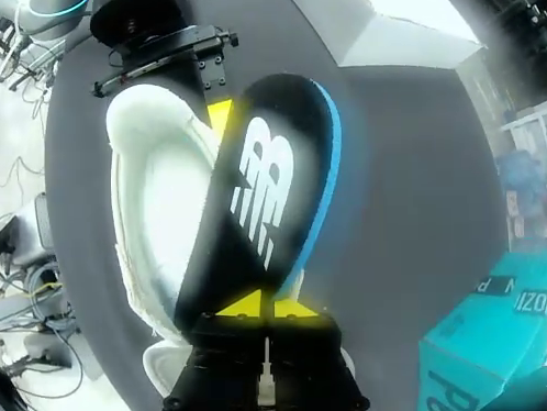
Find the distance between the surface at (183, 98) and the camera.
21.6 centimetres
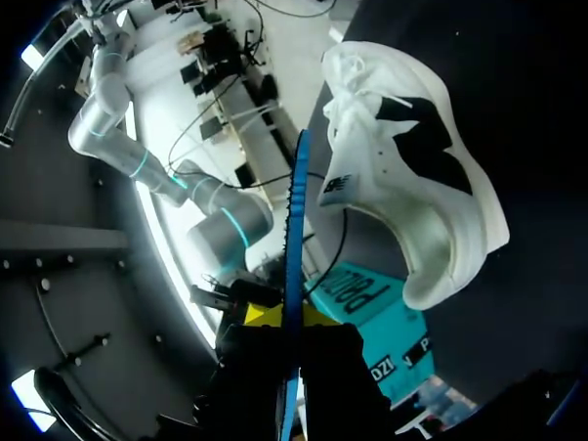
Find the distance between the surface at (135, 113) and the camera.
294.4 centimetres
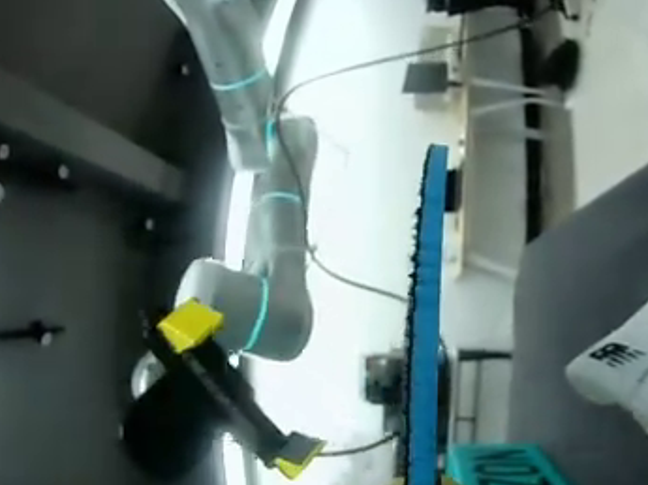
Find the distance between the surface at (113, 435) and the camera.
253.3 centimetres
